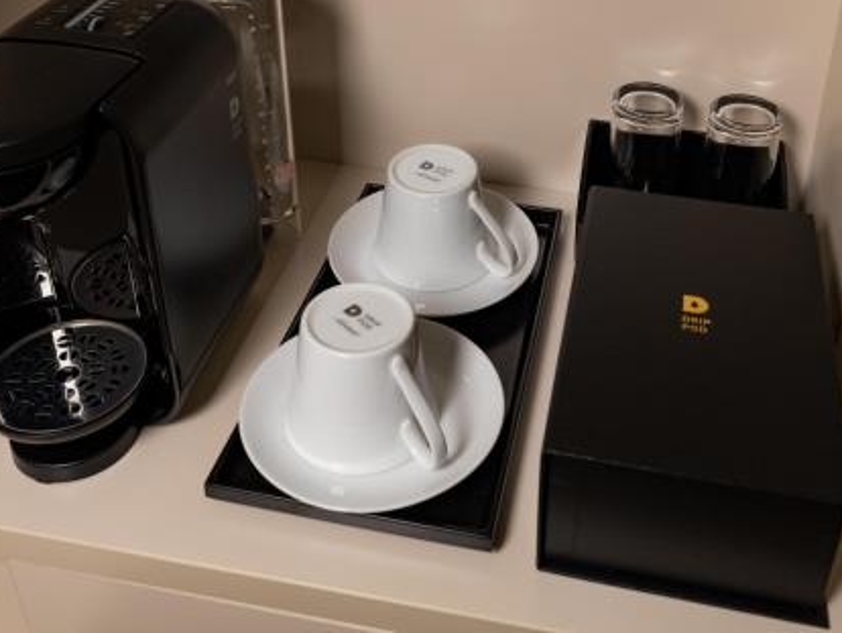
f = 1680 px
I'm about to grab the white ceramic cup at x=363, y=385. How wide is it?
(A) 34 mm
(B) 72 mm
(B) 72 mm
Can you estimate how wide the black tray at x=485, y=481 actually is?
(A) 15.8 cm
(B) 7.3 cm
(A) 15.8 cm
